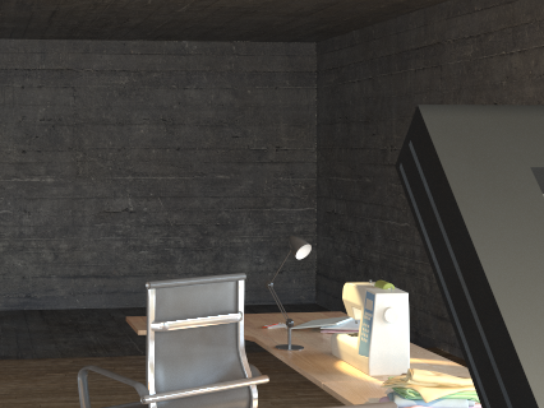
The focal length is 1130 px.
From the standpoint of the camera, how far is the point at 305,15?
8.97 meters

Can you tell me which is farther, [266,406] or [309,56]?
[309,56]

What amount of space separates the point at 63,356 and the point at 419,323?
2.71 m

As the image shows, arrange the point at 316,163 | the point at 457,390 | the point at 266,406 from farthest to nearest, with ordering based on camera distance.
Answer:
1. the point at 316,163
2. the point at 266,406
3. the point at 457,390

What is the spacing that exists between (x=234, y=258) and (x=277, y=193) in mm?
775

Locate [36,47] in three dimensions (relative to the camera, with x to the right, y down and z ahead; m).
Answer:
(-2.24, -1.49, 10.55)

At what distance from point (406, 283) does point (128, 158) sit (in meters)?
3.20

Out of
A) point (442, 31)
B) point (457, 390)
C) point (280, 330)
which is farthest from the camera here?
point (442, 31)

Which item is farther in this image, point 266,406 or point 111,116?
point 111,116

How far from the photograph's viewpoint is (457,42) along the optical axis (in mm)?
8039

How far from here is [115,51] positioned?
35.3 feet

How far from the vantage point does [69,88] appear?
1065 cm

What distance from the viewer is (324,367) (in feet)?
12.4

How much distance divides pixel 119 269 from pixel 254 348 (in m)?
2.53

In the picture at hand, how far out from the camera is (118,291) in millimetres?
10865

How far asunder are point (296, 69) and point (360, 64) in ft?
4.42

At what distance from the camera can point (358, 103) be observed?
33.1 feet

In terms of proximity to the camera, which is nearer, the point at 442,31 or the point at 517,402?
the point at 517,402

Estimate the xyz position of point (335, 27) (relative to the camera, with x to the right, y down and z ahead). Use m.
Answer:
(0.54, -1.53, 9.85)

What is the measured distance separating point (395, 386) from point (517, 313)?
2.95m

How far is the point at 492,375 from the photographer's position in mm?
228

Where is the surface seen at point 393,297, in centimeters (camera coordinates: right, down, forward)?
(38, 30, 367)

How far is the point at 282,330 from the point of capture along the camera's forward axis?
4.53 m
